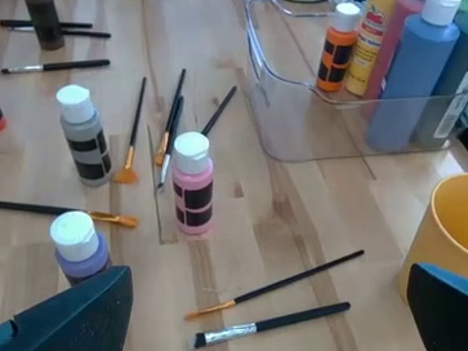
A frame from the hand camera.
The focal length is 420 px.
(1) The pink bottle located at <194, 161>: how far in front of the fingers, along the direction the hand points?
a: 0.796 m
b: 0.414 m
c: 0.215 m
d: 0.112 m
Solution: c
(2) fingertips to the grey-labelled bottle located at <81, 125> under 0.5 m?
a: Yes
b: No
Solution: a
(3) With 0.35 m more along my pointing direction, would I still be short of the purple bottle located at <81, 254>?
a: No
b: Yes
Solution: a
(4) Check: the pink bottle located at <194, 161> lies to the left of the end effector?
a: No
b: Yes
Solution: b
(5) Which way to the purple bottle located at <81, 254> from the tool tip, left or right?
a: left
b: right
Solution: a
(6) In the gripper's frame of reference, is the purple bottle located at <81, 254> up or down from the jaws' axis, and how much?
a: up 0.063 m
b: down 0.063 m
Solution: b
